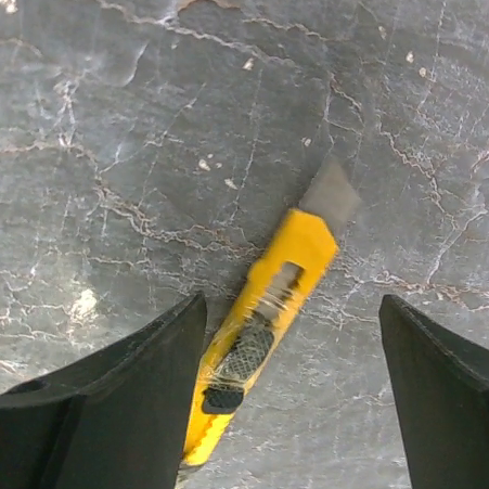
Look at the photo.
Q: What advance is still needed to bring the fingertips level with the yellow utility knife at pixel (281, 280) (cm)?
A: 0.6 centimeters
